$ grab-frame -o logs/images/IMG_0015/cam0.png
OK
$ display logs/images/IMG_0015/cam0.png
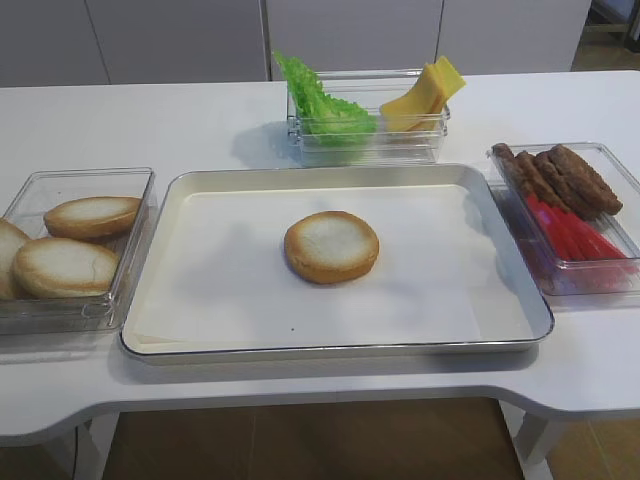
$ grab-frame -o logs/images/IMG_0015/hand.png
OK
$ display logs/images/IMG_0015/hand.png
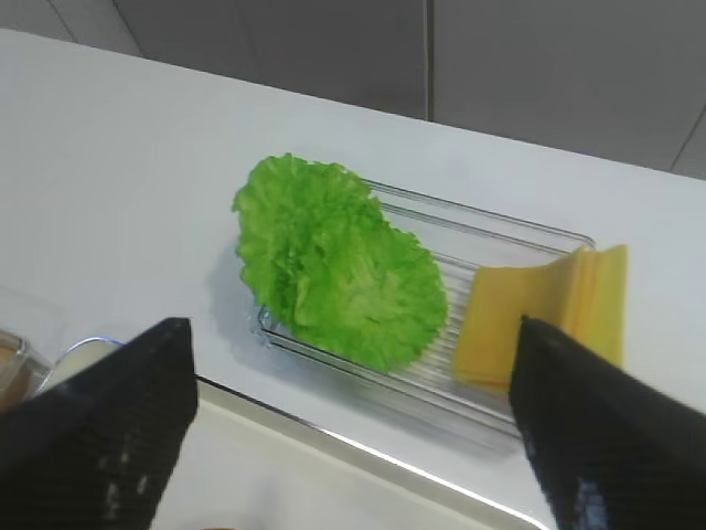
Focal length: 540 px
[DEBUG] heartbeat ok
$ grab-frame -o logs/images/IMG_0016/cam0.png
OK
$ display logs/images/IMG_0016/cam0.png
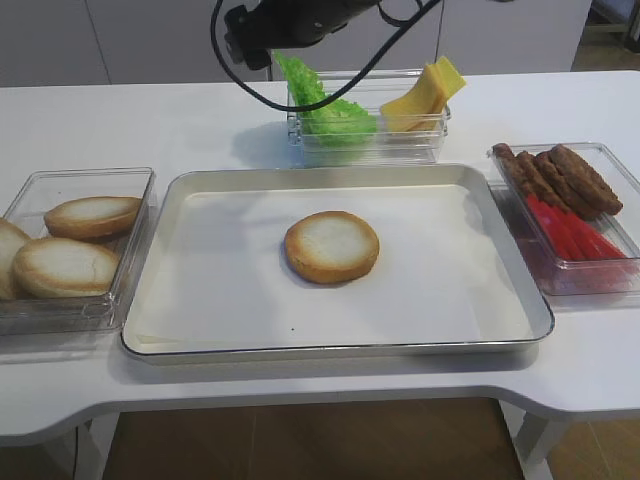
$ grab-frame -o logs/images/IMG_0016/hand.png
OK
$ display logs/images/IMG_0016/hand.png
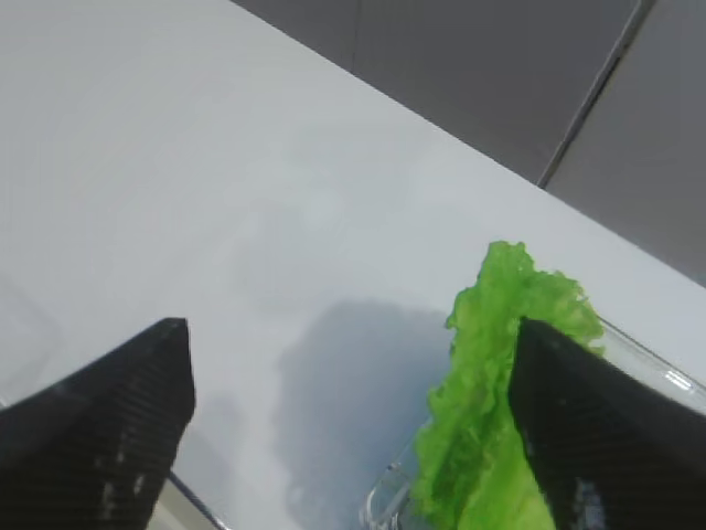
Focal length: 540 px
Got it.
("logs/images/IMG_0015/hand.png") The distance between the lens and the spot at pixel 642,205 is 438 millimeters.
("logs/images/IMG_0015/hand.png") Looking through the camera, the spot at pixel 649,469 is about 71 millimeters away.
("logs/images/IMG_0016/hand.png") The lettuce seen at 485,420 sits 194 millimeters from the camera.
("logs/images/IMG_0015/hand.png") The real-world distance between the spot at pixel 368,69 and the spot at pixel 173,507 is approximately 743 millimeters.
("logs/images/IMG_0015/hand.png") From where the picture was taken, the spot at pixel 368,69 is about 913 millimeters away.
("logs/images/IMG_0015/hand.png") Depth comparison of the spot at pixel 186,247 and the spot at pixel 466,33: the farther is the spot at pixel 466,33.
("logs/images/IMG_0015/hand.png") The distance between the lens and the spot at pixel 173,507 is 359 millimeters.
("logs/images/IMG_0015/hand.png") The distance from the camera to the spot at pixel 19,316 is 454 millimeters.
